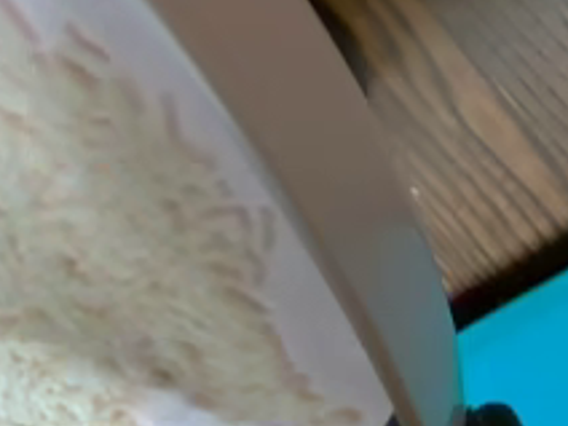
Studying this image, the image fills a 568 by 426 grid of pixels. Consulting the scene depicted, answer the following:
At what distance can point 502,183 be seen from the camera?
0.247m

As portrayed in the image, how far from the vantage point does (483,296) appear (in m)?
0.269

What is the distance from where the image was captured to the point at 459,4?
0.223m

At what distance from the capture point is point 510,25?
222 millimetres

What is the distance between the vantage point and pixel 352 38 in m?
0.235

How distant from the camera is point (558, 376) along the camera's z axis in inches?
10.89

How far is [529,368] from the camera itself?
0.278 metres

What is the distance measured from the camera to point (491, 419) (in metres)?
0.086
